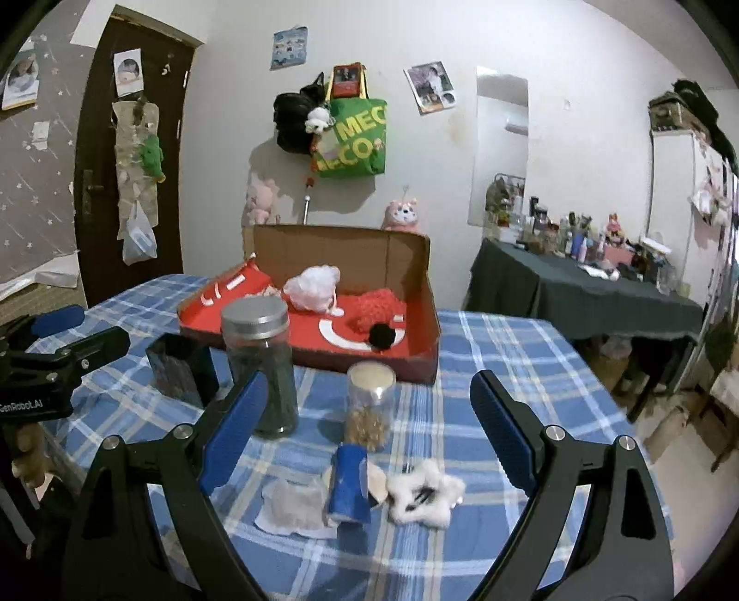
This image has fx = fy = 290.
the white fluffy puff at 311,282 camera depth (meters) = 0.46
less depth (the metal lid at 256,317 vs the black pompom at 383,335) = metal lid
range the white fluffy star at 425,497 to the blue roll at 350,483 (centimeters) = 6
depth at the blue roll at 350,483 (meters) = 0.18
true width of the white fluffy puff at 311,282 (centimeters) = 9
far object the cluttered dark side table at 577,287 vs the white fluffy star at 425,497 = cluttered dark side table
